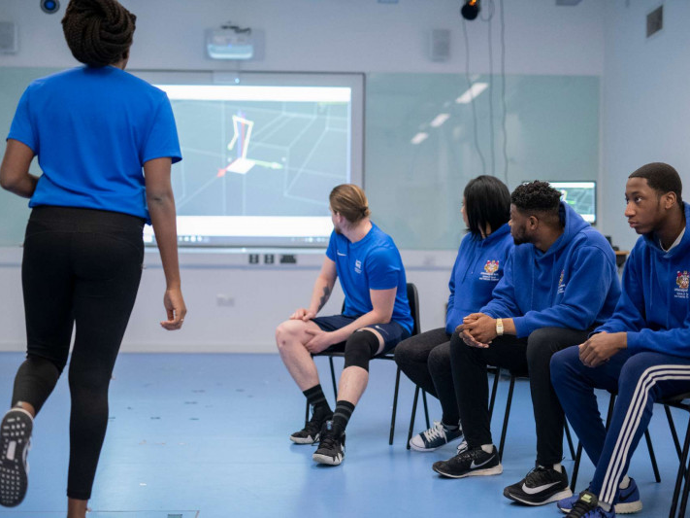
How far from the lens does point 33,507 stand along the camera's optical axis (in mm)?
2213

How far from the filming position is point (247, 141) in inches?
226

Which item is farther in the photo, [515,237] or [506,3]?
[506,3]

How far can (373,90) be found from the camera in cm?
572

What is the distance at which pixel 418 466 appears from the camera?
2738mm

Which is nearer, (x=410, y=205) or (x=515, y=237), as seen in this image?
(x=515, y=237)

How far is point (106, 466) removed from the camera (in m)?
2.66

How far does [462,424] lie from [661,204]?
104cm

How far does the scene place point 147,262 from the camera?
5.60 metres

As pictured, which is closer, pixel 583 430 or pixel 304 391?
pixel 583 430

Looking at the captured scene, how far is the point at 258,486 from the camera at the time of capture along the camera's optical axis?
2.49m

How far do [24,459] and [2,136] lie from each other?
4.79m

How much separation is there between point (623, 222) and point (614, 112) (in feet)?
2.86

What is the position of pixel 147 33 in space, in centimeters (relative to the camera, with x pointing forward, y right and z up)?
(567, -150, 171)

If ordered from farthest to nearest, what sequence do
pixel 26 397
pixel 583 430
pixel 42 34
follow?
1. pixel 42 34
2. pixel 583 430
3. pixel 26 397

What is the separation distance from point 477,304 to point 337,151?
3.09 meters

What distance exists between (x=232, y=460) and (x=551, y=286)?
1336mm

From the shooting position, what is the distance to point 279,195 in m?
5.73

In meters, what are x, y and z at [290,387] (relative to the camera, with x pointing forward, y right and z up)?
(4.30, -0.31, -0.74)

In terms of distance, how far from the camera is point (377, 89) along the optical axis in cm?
572

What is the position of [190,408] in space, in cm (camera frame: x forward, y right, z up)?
(368, -76, -74)

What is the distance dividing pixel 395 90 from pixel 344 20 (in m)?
0.66

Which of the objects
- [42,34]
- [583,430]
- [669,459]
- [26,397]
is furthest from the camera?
[42,34]
